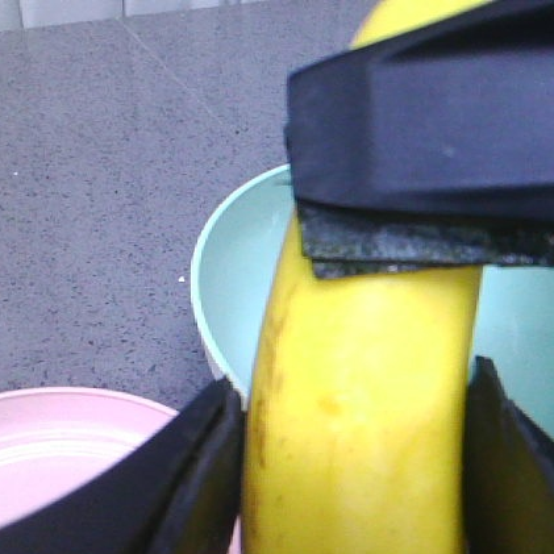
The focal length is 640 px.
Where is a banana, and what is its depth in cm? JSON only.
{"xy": [353, 509], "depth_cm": 9.8}
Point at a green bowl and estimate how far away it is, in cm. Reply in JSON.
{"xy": [552, 325], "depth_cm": 33.7}
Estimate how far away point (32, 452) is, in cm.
29.2
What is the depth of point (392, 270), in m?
0.100
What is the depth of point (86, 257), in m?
0.396
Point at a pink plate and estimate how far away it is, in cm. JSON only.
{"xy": [21, 448], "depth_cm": 29.1}
